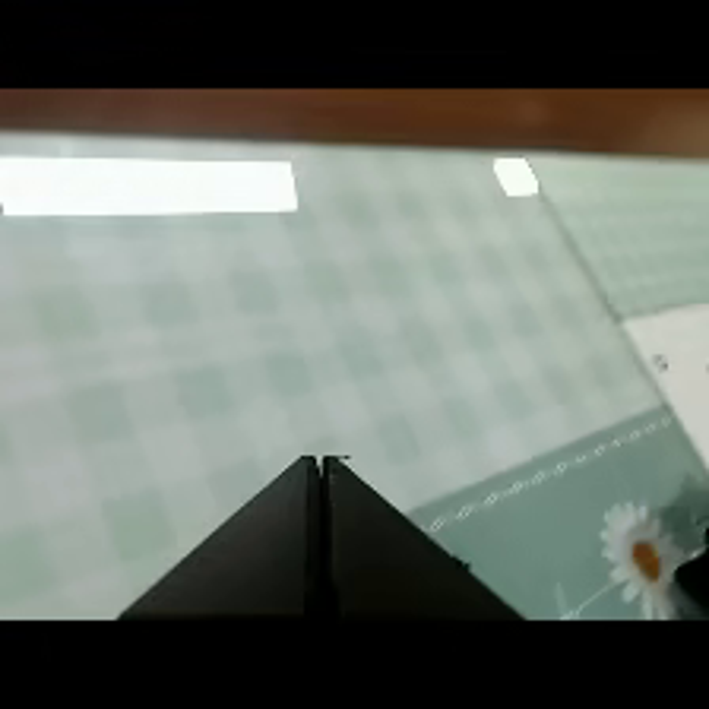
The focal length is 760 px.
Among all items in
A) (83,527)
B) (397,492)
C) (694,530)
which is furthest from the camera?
(694,530)

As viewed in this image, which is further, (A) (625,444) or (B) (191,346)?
(A) (625,444)

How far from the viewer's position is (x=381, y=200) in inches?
29.96

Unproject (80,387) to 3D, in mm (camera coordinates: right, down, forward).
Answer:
(-162, 14, 494)

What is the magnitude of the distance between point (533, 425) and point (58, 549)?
45.3 cm

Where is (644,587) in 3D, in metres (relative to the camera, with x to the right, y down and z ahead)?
(0.289, 0.204, 0.701)

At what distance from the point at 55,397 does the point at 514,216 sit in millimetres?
593

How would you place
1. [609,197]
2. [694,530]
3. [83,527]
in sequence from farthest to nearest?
[609,197]
[694,530]
[83,527]

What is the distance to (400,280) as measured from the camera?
720mm

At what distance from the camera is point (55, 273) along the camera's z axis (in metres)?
0.520

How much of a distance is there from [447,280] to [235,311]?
0.845 feet

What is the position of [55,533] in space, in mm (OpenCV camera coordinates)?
(-161, 97, 444)

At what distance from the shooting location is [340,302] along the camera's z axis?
0.662 meters

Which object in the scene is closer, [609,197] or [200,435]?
[200,435]

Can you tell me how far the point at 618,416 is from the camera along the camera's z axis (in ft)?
2.647

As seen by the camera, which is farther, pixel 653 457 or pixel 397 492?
pixel 653 457

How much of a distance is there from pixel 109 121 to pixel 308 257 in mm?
196

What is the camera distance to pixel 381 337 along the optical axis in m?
0.669

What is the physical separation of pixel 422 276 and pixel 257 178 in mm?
186

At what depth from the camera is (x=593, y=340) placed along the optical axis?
84.9cm

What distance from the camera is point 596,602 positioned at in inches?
25.90

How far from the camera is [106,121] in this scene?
1.981ft

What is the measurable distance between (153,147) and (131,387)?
220 mm
